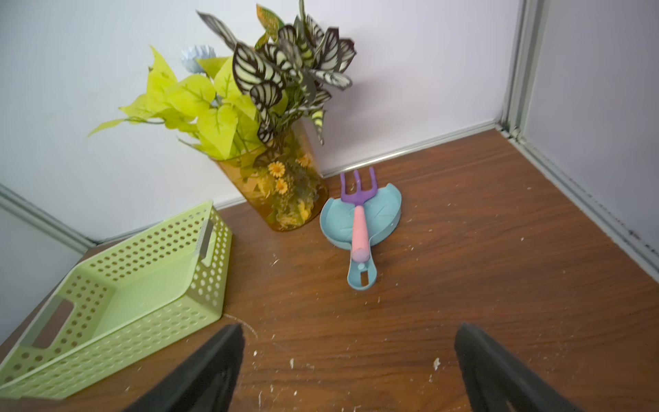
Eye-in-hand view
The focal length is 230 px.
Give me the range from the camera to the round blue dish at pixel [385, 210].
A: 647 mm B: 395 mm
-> B
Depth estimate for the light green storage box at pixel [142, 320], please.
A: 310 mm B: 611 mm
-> A
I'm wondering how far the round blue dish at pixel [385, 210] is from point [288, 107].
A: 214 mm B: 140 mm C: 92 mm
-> A
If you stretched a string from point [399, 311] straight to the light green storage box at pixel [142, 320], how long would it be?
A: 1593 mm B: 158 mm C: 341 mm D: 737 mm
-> C
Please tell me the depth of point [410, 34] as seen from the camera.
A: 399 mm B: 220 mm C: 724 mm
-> A
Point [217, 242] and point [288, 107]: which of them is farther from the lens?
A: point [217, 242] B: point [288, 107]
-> A
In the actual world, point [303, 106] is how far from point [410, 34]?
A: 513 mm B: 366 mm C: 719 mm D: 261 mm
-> D
